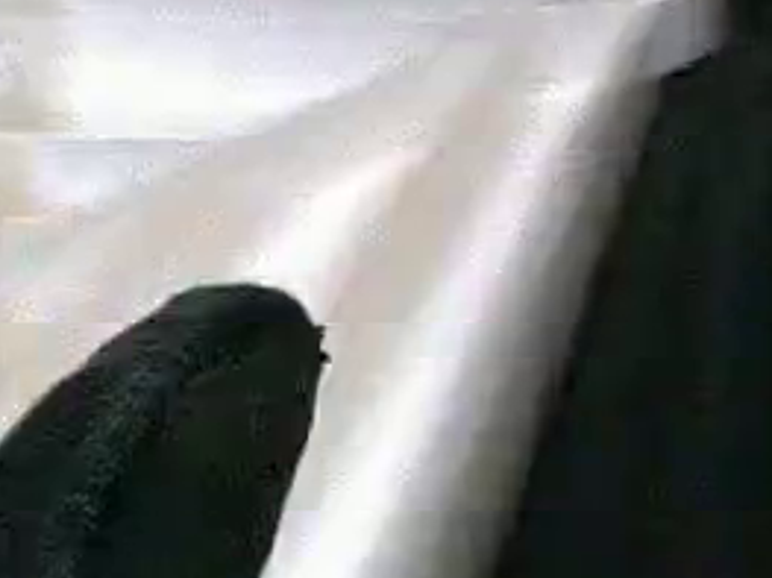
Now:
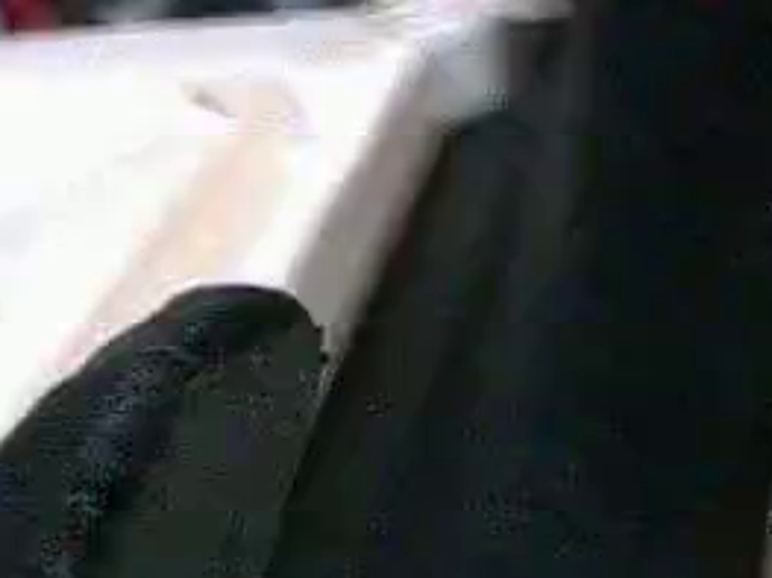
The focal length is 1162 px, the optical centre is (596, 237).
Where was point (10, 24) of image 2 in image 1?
out of view
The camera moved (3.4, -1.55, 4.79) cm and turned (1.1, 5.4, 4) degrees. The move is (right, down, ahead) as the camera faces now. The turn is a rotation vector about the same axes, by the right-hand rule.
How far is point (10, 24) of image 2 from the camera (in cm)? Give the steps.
In image 1: out of view, so can't triangulate
Estimated depth ≈ 73.4 cm
